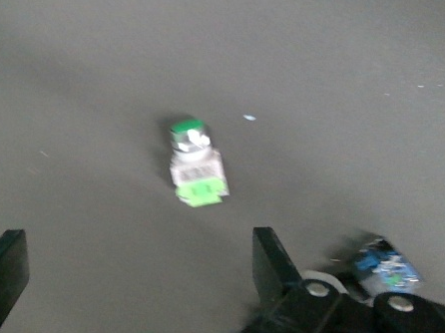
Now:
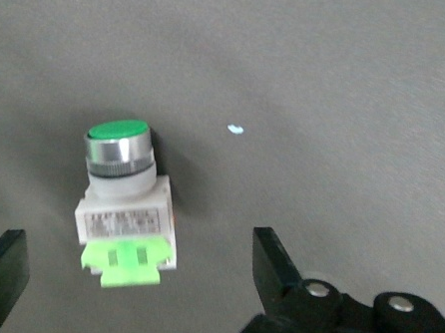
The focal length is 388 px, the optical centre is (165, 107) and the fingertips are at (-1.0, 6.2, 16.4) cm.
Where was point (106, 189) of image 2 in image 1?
[186, 158]
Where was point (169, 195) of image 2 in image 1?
[220, 158]
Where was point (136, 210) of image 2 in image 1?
[203, 166]
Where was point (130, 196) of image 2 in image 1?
[199, 160]
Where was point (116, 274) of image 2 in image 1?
[197, 200]
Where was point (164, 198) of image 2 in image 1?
[217, 159]
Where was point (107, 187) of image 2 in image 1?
[186, 157]
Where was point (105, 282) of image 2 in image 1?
[192, 204]
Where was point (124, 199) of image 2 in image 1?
[196, 162]
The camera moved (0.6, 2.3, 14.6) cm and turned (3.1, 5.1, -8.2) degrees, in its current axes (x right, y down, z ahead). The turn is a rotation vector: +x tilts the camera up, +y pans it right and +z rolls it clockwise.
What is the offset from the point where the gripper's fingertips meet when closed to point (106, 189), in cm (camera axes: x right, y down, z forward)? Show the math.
Same point in image 1: (186, 158)
Lens distortion: small
Without the rotation = (186, 158) rotated by (-3.1, -5.1, 8.2) degrees = (143, 179)
Shift in x = 143 − 106 = 37 px
Pixels from centre = 143 − 165 = -22 px
Depth = (focal length × move right − pixels from centre × move ahead) ÷ shift = (388 × 0.6 − (-22) × 14.6) ÷ 37 = (232.8 − (-321.2)) ÷ 37 = 554 ÷ 37 = 15.0 cm
Right of the camera = (x − centre x) × depth ÷ focal length = (106 − 165) × 15.0 ÷ 388 = -2.3 cm
Down from the camera = (y − centre y) × depth ÷ focal length = (189 − 107) × 15.0 ÷ 388 = 3.2 cm
Offset = (right, down, depth) − fingertips = (-2.3, 3.2, 15.0) − (-1.0, 6.2, 16.4) = (-1.3, -3.0, -1.4) cm
Between the fingers? no
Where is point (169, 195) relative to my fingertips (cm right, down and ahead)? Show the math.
Same point in image 1: (220, 158)
Lens distortion: small, but the parallax is too slight for a reliable depth
Depth ≈ 15.9 cm
Right of the camera = (x − centre x) × depth ÷ focal length = (169 − 165) × 15.9 ÷ 388 = 0.2 cm
Down from the camera = (y − centre y) × depth ÷ focal length = (195 − 107) × 15.9 ÷ 388 = 3.6 cm
Offset = (right, down, depth) − fingertips = (0.2, 3.6, 15.9) − (-1.0, 6.2, 16.4) = (1.2, -2.6, -0.5) cm
Between the fingers? no
